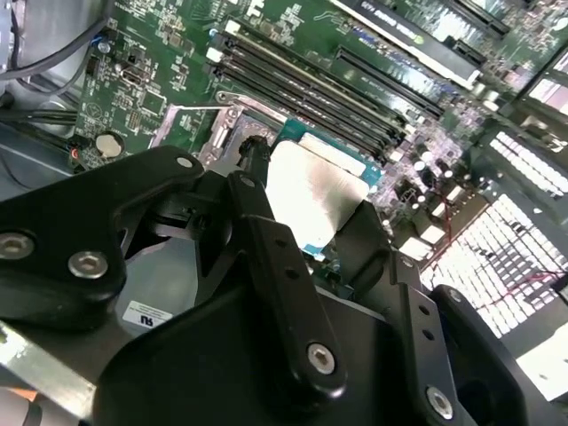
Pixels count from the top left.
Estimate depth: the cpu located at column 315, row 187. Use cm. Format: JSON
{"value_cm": 14.8}
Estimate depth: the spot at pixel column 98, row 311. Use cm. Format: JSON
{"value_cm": 6.2}
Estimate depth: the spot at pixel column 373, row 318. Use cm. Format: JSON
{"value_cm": 9.2}
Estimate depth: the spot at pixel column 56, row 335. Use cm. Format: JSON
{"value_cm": 6.0}
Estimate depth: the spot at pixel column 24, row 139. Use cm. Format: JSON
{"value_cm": 30.0}
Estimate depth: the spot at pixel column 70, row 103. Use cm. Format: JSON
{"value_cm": 28.1}
